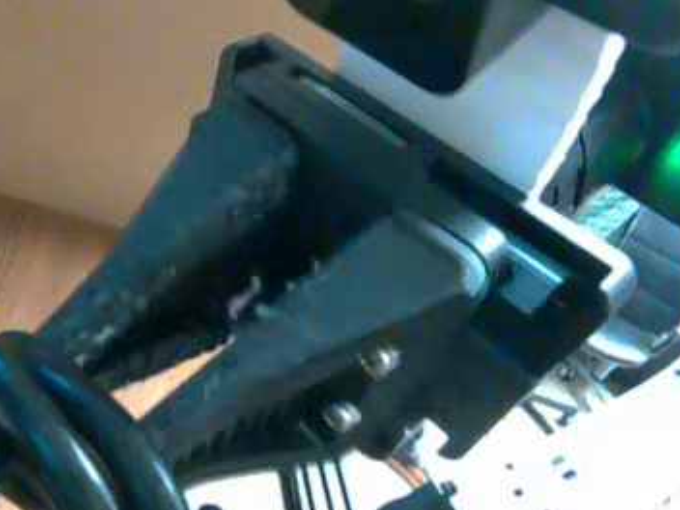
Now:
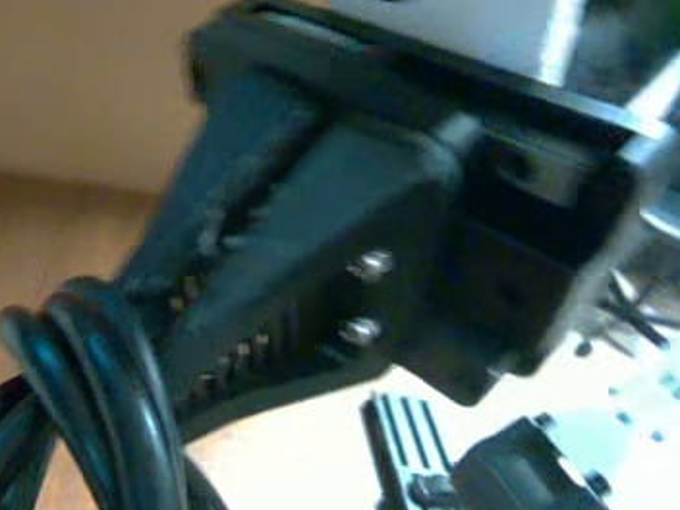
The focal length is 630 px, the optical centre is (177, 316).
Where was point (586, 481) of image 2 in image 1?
out of view
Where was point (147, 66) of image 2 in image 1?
[106, 97]
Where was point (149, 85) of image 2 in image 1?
[106, 115]
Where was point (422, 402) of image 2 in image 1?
[332, 454]
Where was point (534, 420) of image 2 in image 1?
[439, 487]
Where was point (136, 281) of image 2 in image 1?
moved
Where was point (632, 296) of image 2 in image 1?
hidden
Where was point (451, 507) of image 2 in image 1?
out of view
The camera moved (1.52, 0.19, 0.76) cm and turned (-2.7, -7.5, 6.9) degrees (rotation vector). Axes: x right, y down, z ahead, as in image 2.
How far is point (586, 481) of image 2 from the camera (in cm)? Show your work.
Match in image 1: out of view, so can't triangulate
Estimated depth ≈ 35.2 cm
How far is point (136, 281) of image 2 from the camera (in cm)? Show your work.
Match in image 1: it moved, so can't triangulate
Estimated depth ≈ 11.9 cm
